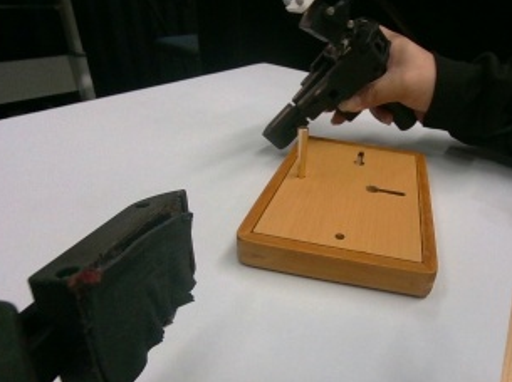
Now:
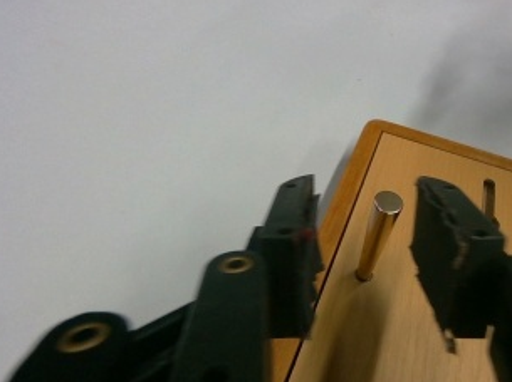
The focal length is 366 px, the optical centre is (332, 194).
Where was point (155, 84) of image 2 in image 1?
[247, 130]
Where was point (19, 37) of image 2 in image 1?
[183, 109]
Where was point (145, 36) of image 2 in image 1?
[244, 112]
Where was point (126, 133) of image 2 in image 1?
[231, 145]
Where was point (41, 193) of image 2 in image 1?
[190, 159]
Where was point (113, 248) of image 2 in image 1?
[220, 178]
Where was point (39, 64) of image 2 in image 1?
[191, 119]
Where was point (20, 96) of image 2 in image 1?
[183, 128]
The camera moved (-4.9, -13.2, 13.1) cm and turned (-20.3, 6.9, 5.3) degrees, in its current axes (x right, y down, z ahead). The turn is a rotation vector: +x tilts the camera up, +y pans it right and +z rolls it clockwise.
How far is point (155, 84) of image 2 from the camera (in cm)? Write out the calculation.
Same point in image 1: (247, 130)
Lens distortion: small
With the camera's turn undone = (247, 130) rotated by (20.3, -6.9, -5.3) degrees = (170, -13)
Parallax in y = -13 - 84 = -97 px
Pixels from centre = -13 - 194 = -207 px
Depth = (focal length × move down - pixels from centre × move ahead) / parallax = (366 × (-13.2) - (-207) × 13.1) / (-97) = (-4831.2 - (-2711.7)) / (-97) = -2119.5 / (-97) = 21.9 cm
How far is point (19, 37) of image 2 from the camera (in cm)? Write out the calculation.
Same point in image 1: (183, 109)
Lens distortion: small
With the camera's turn undone = (183, 109) rotated by (20.3, -6.9, -5.3) degrees = (82, -38)
Parallax in y = -38 - 37 = -75 px
Pixels from centre = -38 - 194 = -232 px
Depth = (focal length × move down - pixels from centre × move ahead) / parallax = (366 × (-13.2) - (-232) × 13.1) / (-75) = (-4831.2 - (-3039.2)) / (-75) = -1792 / (-75) = 23.9 cm
